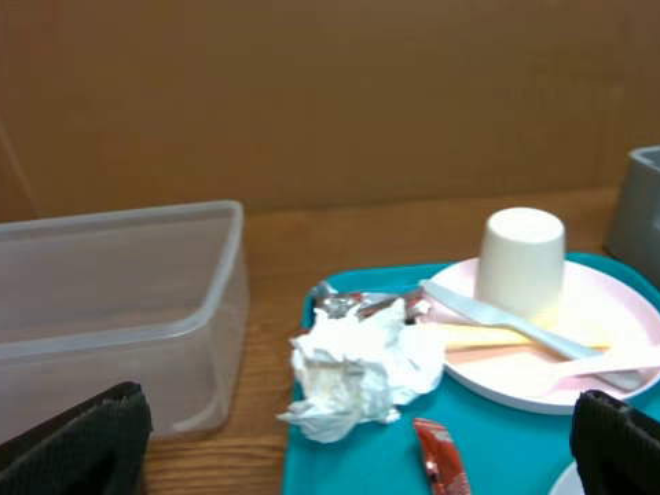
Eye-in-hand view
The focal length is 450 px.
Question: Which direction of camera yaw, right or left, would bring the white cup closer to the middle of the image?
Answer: right

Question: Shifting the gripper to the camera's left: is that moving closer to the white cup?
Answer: no

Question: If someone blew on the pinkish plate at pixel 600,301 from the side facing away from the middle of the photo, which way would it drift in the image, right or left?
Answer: left

